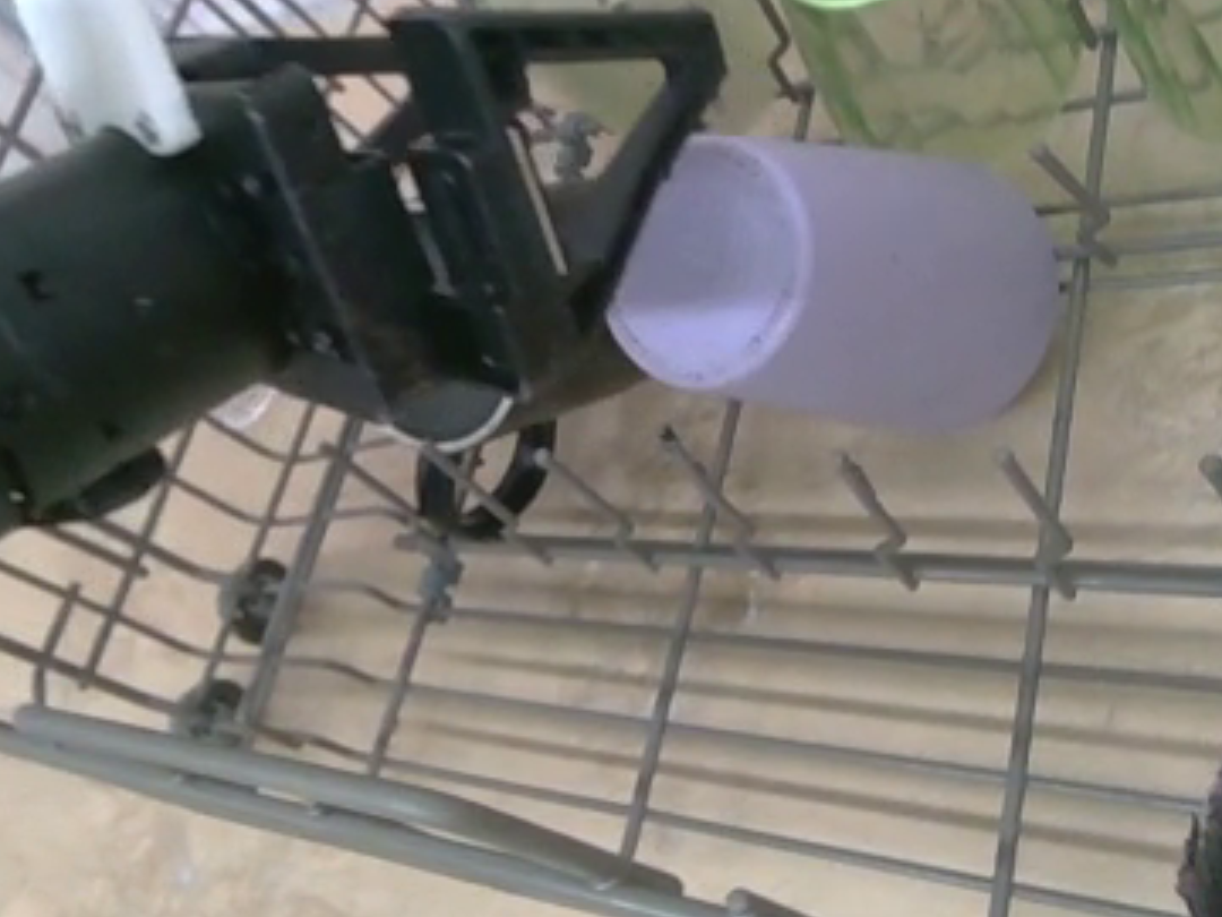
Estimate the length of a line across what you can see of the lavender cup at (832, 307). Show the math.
True span: about 6.6 cm
Edge pixels: (813, 413), (861, 152)
Span in the image = sqrt((861 - 813)^2 + (413 - 152)^2) = 265 px
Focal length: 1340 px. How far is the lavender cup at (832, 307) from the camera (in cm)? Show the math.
Depth = focal length * true span / span in the image = 1340 * 6.6 / 265 = 33.4 cm
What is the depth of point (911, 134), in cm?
41.5
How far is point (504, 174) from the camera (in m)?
0.229
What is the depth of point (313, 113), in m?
0.220
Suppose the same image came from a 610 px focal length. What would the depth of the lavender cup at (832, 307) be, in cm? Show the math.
Depth = focal length * true span / span in the image = 610 * 6.6 / 265 = 15.2 cm
